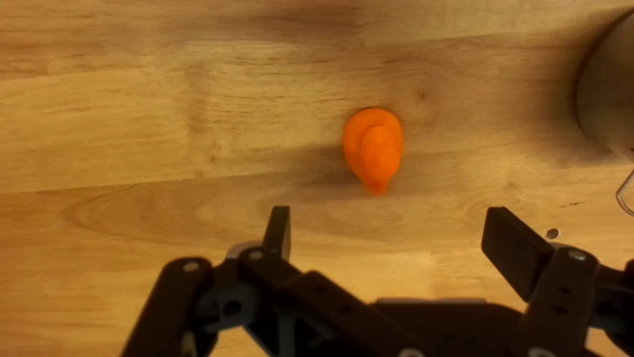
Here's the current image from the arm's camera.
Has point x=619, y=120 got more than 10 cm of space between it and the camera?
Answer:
Yep
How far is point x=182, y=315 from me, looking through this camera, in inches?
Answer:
Approx. 3.5 in
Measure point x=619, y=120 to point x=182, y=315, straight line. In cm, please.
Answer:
Approx. 22.1 cm
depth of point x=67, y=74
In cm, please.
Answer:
Approx. 21.8 cm
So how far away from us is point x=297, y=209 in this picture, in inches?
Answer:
Approx. 10.1 in
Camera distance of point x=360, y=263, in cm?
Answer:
Approx. 27.8 cm
